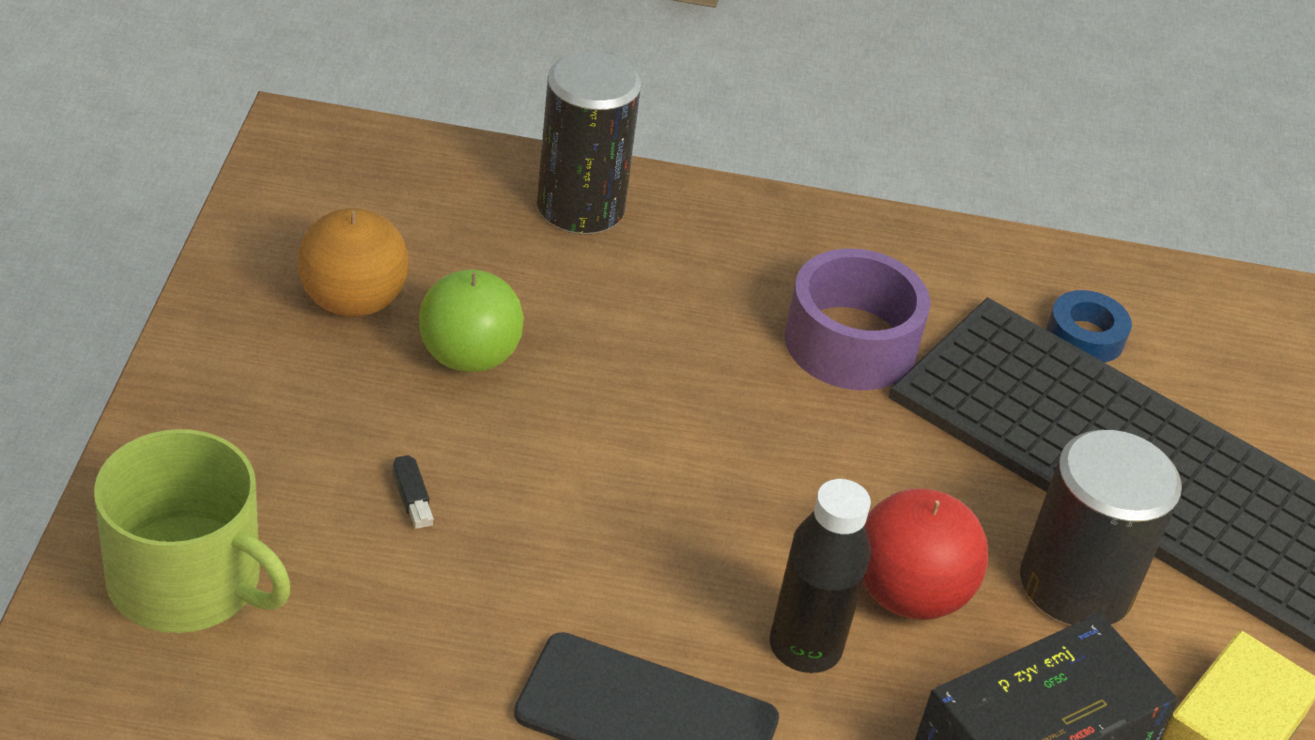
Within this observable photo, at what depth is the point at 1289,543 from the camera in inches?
50.94

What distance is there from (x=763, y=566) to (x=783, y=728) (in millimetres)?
123

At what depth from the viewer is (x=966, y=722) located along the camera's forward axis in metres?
1.085

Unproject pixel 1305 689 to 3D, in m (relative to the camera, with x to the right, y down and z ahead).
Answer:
(0.383, 0.189, 1.172)

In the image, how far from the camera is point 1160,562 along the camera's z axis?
1.288 m

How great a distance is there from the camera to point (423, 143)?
151.7 centimetres

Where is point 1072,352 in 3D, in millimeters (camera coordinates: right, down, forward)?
(293, -12, 1400)

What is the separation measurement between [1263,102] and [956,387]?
182.7cm

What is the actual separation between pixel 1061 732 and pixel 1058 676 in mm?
38

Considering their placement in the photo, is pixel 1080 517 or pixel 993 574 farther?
pixel 993 574

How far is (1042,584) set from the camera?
123.1 centimetres

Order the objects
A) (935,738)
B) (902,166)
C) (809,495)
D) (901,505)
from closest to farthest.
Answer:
(935,738)
(901,505)
(809,495)
(902,166)

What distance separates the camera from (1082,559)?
47.09 inches

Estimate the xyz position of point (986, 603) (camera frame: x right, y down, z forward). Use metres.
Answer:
(0.207, 0.147, 1.247)

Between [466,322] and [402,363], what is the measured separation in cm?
7.0

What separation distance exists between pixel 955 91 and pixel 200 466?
1936mm

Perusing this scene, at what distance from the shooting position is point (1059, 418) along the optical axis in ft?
4.445

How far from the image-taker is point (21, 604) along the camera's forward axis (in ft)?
3.819

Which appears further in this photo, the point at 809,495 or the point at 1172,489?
the point at 809,495

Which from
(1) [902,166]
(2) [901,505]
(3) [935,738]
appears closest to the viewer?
(3) [935,738]

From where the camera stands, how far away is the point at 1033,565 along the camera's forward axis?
4.053 feet

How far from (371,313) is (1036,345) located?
466 millimetres
